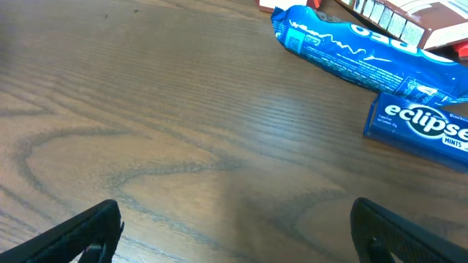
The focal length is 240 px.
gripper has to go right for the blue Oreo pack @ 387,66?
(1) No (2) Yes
2
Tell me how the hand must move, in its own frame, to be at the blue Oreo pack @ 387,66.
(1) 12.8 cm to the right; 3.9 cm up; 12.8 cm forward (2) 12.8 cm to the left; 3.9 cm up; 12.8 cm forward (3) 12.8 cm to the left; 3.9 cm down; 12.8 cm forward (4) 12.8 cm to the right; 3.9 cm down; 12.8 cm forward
1
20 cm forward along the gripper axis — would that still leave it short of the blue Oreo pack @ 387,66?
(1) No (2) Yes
1
